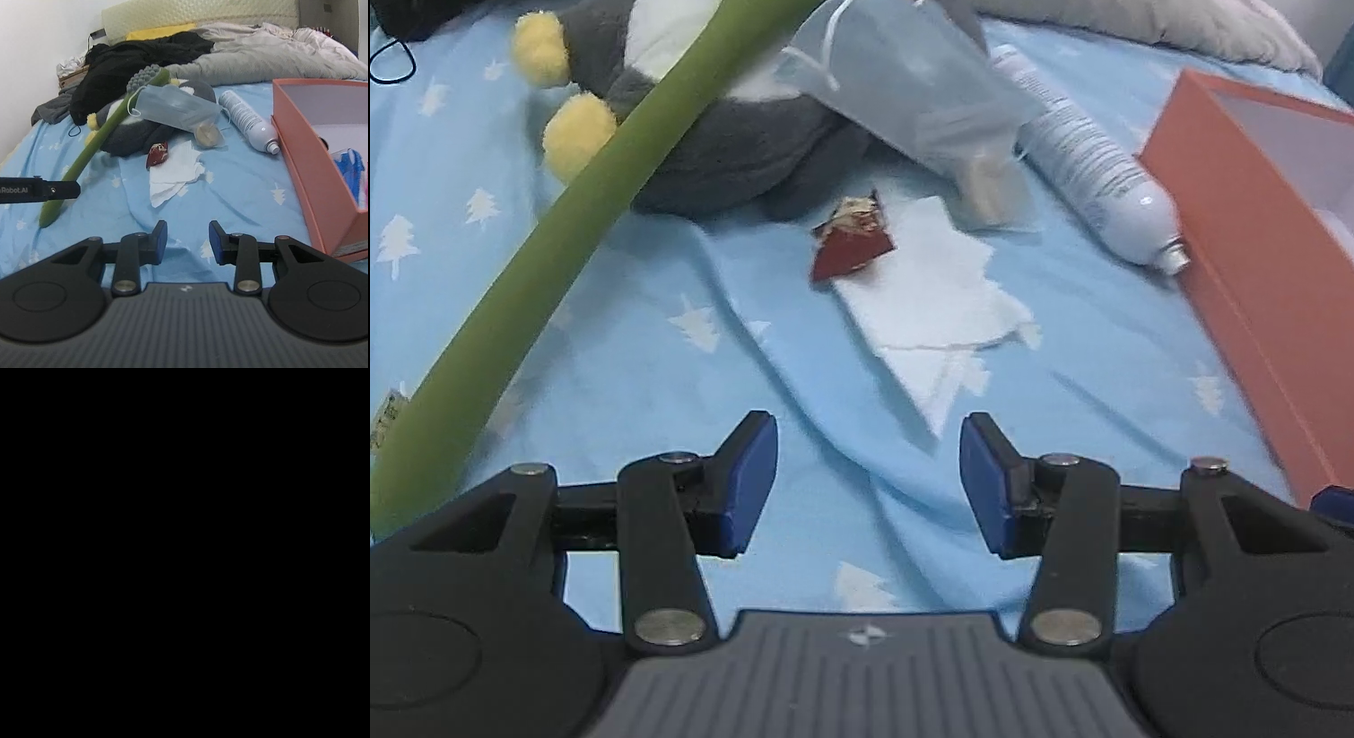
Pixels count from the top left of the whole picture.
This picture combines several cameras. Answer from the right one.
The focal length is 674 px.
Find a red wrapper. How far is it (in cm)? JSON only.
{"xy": [849, 250], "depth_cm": 36.4}
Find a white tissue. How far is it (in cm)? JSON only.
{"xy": [931, 293], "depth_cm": 37.9}
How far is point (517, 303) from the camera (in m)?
0.258
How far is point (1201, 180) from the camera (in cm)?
43.5
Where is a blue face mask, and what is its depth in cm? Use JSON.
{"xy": [909, 68], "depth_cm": 39.1}
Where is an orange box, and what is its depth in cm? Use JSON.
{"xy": [1320, 283], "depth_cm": 33.1}
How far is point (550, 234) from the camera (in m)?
0.274
